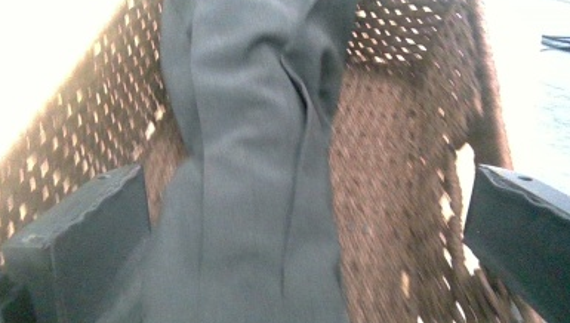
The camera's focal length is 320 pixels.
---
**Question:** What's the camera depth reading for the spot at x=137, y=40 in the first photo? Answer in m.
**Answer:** 0.266

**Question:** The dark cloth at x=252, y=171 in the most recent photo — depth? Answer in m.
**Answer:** 0.214

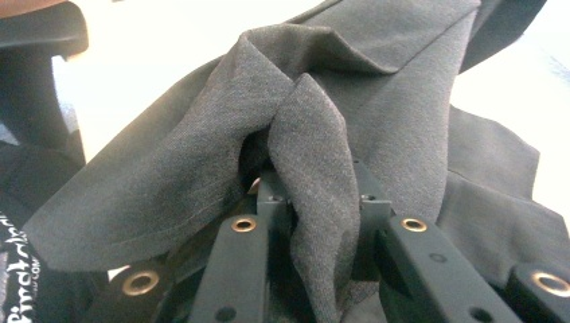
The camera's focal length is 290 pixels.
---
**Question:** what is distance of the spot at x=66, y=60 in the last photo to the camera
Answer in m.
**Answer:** 0.347

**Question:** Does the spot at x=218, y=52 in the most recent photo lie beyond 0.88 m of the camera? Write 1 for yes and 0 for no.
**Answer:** 0

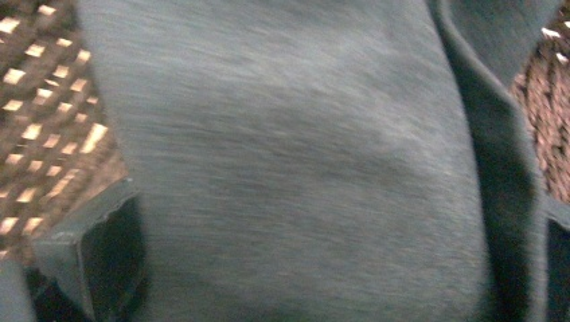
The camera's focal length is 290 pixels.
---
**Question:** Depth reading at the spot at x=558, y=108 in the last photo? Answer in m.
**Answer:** 0.150

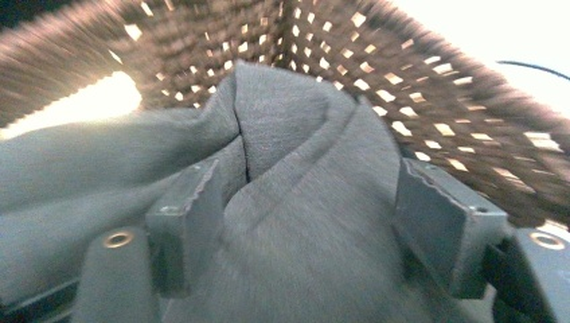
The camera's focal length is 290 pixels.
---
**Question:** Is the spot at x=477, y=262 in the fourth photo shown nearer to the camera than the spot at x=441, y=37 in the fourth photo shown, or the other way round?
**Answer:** spot at x=477, y=262 in the fourth photo shown

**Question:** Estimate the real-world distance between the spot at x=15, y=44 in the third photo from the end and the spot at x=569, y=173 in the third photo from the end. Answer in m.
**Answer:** 0.655

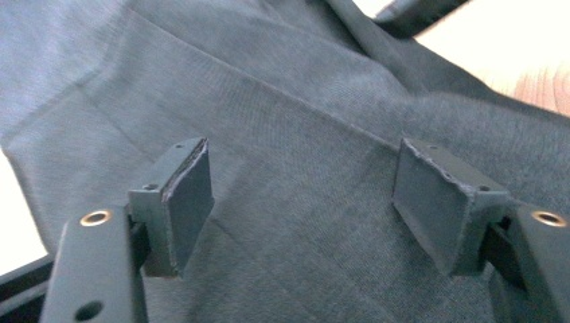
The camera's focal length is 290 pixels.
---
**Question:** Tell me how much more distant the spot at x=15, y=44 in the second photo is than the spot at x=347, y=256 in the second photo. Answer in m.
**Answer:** 0.251

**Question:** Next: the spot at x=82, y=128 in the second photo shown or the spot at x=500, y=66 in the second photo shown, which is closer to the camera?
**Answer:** spot at x=82, y=128 in the second photo shown

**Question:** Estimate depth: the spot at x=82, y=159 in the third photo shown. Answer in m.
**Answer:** 0.142

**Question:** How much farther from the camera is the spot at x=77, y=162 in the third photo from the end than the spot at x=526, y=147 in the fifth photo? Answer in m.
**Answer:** 0.024

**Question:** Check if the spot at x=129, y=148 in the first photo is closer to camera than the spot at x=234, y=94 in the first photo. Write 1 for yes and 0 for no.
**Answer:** 0

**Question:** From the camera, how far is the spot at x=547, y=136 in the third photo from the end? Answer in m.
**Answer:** 0.146

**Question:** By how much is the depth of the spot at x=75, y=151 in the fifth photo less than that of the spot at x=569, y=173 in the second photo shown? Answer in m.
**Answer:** 0.171

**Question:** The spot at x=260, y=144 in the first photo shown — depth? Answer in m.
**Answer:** 0.220

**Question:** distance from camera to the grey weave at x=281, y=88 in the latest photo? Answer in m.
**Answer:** 0.165

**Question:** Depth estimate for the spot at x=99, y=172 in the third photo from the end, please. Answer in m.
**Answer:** 0.141

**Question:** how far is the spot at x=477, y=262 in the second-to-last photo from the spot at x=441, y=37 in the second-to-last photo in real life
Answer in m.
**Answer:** 0.074

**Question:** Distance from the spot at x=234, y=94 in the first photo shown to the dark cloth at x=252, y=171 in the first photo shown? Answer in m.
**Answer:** 0.055

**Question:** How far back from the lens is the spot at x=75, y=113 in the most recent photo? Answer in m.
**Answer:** 0.183

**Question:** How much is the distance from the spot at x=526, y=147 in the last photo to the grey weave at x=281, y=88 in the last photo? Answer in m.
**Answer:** 0.116

